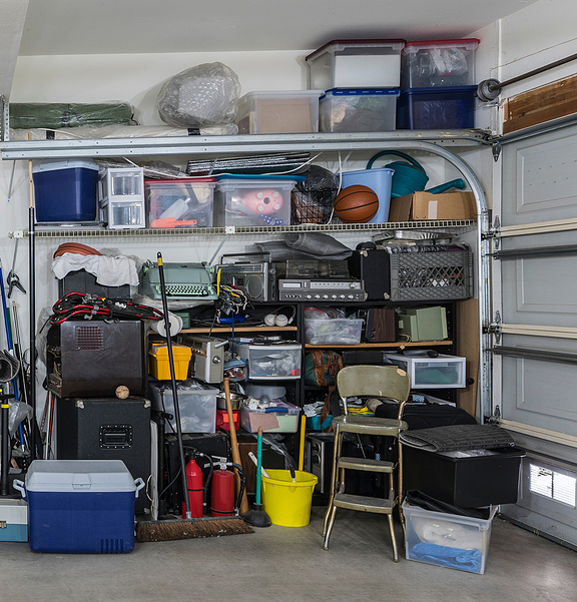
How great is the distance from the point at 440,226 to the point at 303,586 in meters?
2.58

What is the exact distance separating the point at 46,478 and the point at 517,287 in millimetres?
2951

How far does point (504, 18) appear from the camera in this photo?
16.2ft

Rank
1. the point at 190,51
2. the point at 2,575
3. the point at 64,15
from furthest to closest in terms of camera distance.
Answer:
the point at 190,51 → the point at 64,15 → the point at 2,575

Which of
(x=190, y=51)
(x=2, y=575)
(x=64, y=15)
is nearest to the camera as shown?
(x=2, y=575)

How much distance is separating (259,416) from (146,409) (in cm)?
84

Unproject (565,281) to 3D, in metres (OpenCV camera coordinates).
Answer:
(1.58, -0.11, 4.48)

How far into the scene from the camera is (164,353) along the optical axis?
5.10 meters

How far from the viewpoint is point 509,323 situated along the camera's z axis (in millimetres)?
5015

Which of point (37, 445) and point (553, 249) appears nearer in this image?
point (553, 249)

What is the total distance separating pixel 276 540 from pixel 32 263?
2361 mm

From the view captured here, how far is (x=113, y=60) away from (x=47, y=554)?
3.38m

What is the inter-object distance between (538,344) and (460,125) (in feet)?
5.11

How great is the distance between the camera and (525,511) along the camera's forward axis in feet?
15.8

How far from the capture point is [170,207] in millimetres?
5350

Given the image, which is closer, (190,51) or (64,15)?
(64,15)

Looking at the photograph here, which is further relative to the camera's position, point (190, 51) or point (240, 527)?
point (190, 51)

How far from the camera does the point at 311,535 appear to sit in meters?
4.73

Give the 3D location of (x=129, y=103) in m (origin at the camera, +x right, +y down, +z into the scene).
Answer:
(-1.15, -1.44, 5.77)

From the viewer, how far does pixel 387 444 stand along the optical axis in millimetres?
4951

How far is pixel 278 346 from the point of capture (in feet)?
17.4

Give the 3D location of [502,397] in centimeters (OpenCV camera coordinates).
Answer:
(137, 61, 508)

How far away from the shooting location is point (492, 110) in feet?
16.9
